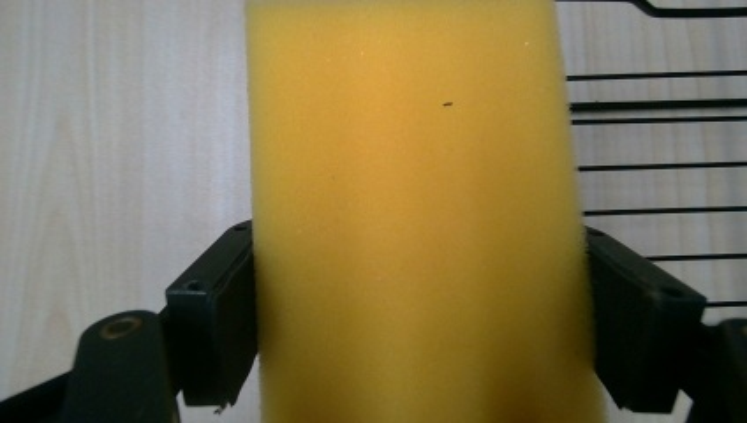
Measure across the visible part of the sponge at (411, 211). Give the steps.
Real span: about 6.3 cm
Endpoints: (254, 216), (577, 206)
Span in the image = sqrt((577 - 254)^2 + (216 - 206)^2) = 323 px
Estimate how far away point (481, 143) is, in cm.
6.8
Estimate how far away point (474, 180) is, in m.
0.068
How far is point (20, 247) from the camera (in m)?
0.169
